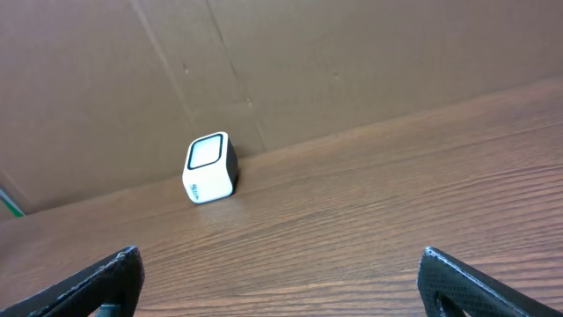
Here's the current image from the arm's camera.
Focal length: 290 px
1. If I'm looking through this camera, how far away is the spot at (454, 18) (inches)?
Looks like 19.4 inches.
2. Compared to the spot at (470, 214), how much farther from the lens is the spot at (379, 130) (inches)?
Roughly 9.8 inches.
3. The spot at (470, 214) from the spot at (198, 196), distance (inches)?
Somewhere around 16.7 inches.
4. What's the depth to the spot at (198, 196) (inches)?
21.0 inches, roughly.
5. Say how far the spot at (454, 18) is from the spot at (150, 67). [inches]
Straight line: 23.4 inches.
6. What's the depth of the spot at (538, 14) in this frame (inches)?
Close to 18.7 inches.
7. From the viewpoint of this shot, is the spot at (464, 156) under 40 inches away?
Yes
